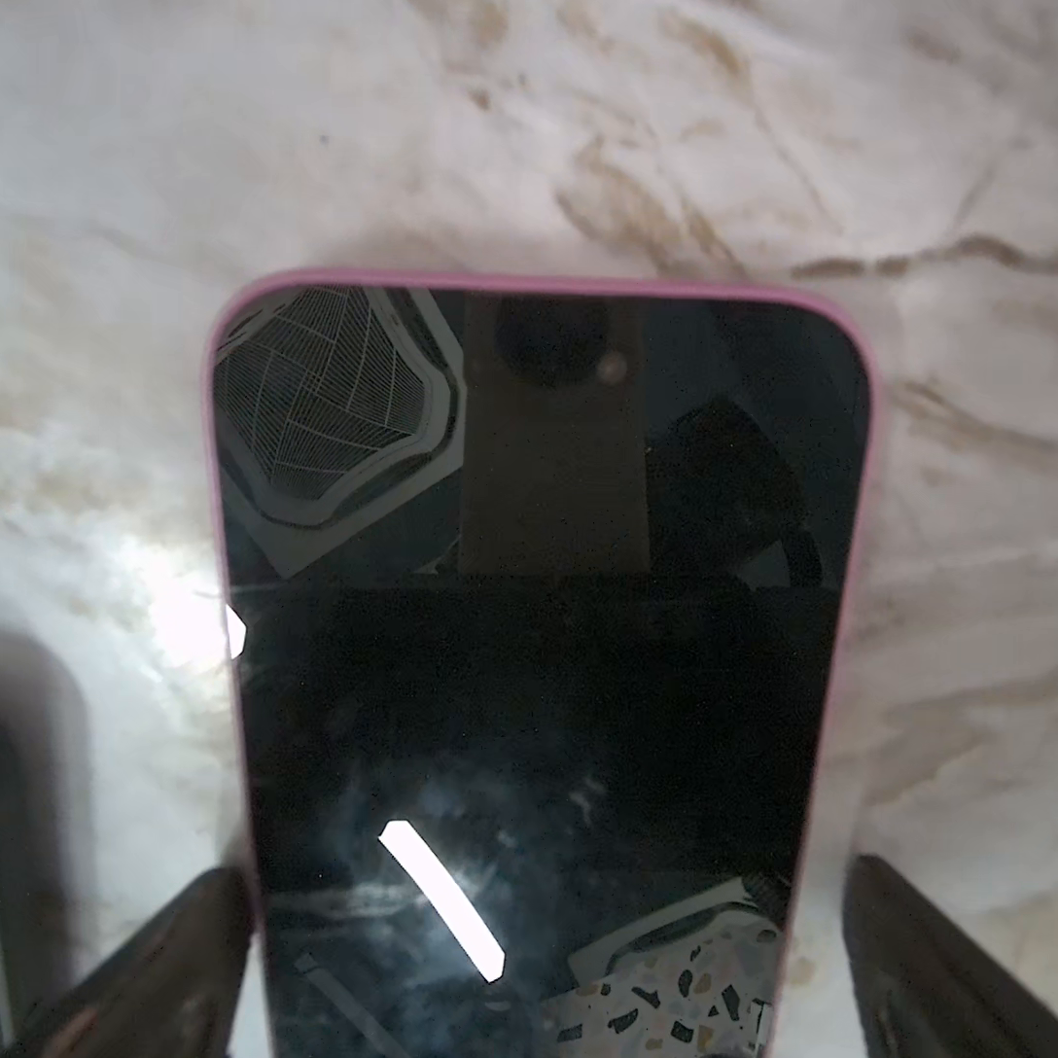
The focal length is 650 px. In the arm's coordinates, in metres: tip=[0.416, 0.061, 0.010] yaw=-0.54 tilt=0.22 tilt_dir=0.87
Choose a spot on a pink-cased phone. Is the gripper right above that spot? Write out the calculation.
Pink-cased phone: pixel (531, 524)
Going straight down, the gripper lands at: (545, 896)
Gap right in the image ~ -0.002 m
Gap up in the image ~ 0.054 m
Image right, in the arm's axes = (cos(yaw), sin(yaw)) = (cos(-0.54), sin(-0.54)) = (0.858, -0.514)
Image up, in the arm's axes = (-sin(yaw), cos(yaw)) = (0.514, 0.858)
Move = gap right * image right + gap up * image up = -0.002 * (0.858, -0.514) + 0.054 * (0.514, 0.858) = (0.026, 0.047) m
Target = tip + move = (0.416, 0.061) + (0.026, 0.047) = (0.442, 0.108) m
Distance to move = sqrt(0.026**2 + 0.047**2) = 0.054 m
Lined up (within 0.02 m)? 0.054 >= 0.02, so no
